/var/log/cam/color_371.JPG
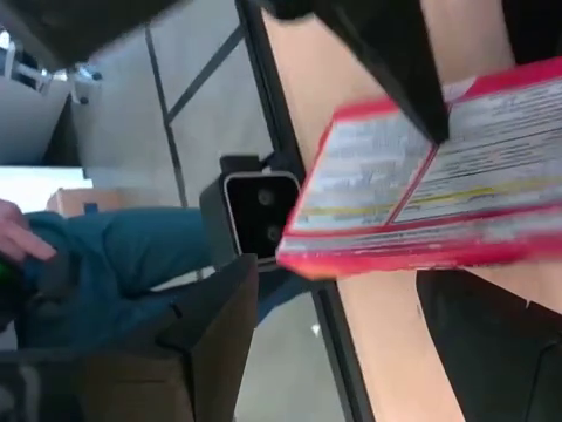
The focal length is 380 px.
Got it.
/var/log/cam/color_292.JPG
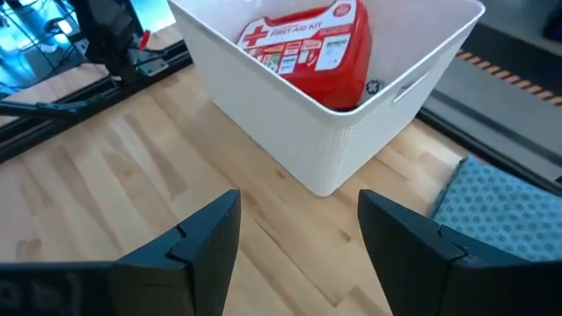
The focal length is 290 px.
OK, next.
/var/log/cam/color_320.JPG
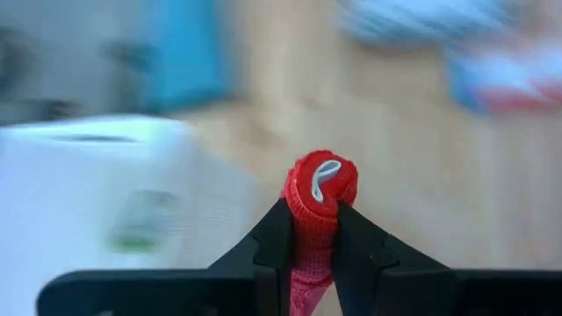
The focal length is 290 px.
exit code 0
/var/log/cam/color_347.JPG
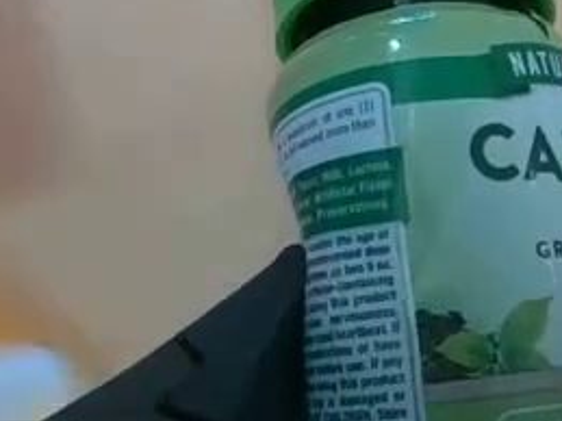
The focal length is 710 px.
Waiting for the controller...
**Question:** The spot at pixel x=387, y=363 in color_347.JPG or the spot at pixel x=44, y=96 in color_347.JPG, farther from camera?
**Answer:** spot at pixel x=44, y=96 in color_347.JPG

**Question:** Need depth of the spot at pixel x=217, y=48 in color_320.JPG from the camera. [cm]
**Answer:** 53.9

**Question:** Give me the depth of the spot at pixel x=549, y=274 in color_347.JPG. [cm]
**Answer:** 7.8

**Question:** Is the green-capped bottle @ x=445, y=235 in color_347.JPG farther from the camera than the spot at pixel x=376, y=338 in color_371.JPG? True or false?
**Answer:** False.

